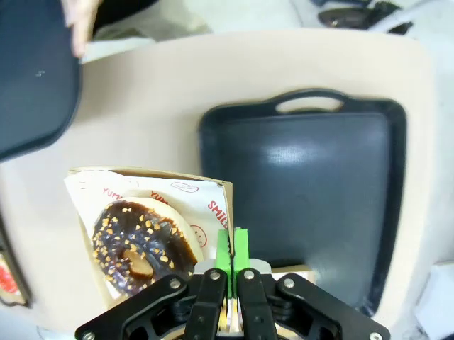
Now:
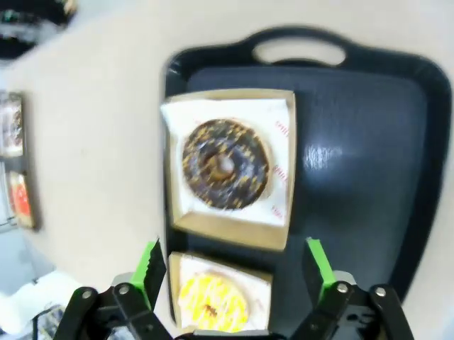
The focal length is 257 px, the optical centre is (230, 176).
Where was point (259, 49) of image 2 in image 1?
[280, 105]
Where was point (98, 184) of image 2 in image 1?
hidden
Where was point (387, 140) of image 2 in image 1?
[369, 155]
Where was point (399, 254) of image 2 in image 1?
[386, 222]
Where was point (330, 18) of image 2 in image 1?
[326, 73]
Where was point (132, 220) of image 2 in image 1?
hidden
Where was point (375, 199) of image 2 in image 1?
[366, 193]
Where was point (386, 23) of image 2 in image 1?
[363, 73]
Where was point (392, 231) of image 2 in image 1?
[379, 210]
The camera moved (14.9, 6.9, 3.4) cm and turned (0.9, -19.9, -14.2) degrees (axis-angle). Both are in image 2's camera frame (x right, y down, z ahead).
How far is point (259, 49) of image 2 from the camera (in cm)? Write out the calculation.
Same point in image 1: (280, 105)
Lens distortion: too large to triangulate
Depth ≈ 22.6 cm
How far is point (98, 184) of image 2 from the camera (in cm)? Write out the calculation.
Same point in image 1: hidden, so can't triangulate
Depth ≈ 39.5 cm
